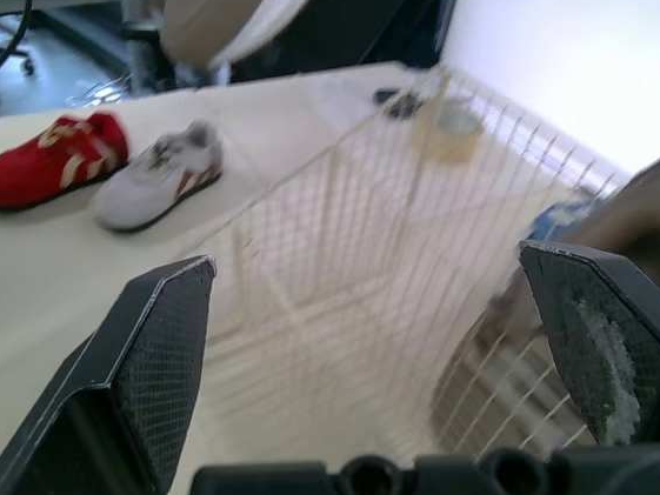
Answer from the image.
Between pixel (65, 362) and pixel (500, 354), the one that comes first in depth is pixel (65, 362).
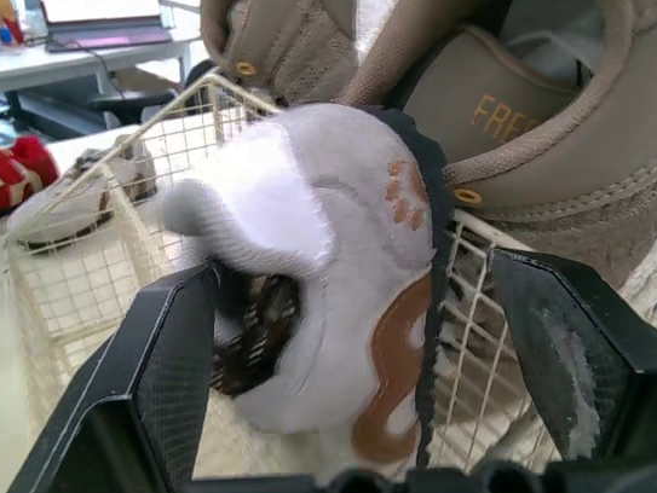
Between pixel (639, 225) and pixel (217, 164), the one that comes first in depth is pixel (217, 164).
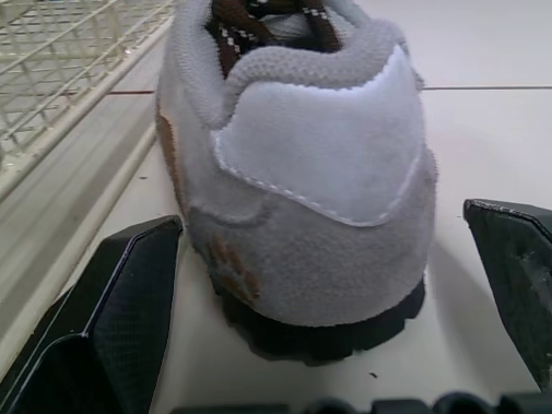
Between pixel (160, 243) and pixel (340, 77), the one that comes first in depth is pixel (340, 77).
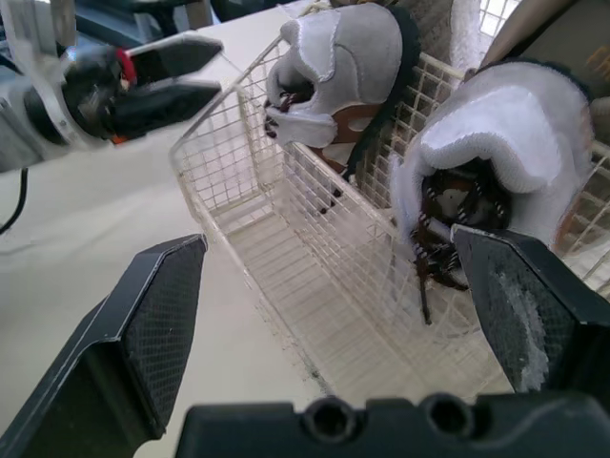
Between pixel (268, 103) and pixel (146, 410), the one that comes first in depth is pixel (146, 410).
